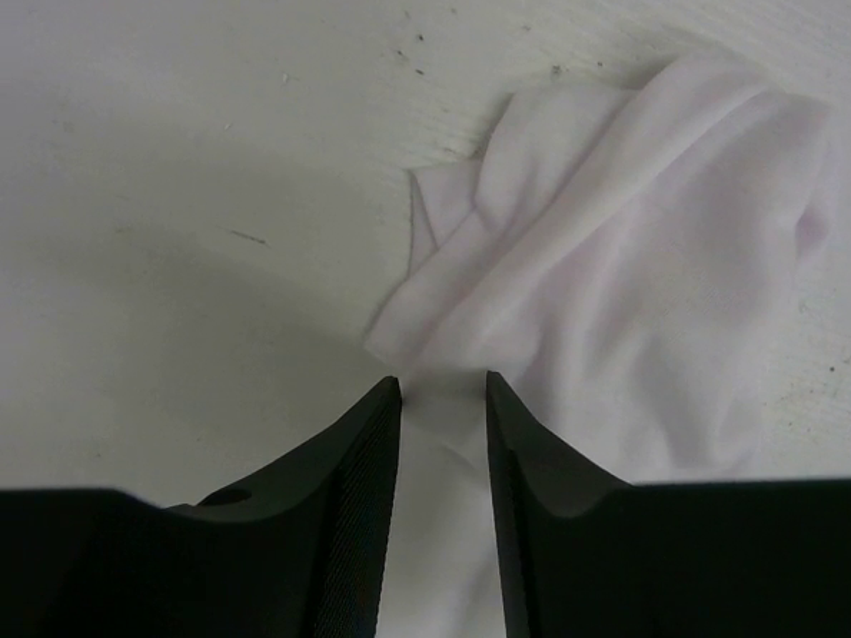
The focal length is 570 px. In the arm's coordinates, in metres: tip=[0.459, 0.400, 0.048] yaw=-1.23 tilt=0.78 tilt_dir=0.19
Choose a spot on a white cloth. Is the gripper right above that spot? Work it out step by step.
White cloth: at (608, 262)
Going straight down, the gripper lands at: (439, 384)
Gap right in the image ≈ 0.043 m
Gap up in the image ≈ 0.032 m
Image right, in the arm's axes = (cos(yaw), sin(yaw)) = (cos(-1.23), sin(-1.23)) = (0.334, -0.942)
Image up, in the arm's axes = (-sin(yaw), cos(yaw)) = (0.942, 0.334)
Move = gap right · image right + gap up · image up = 0.043 · (0.334, -0.942) + 0.032 · (0.942, 0.334) = (0.045, -0.030) m
New position = tip + move = (0.459, 0.400) + (0.045, -0.030) = (0.504, 0.370) m
Distance to move = √(0.045² + (-0.030)²) = 0.054 m
Lined up (within 0.02 m)? 0.054 ≥ 0.02, so no
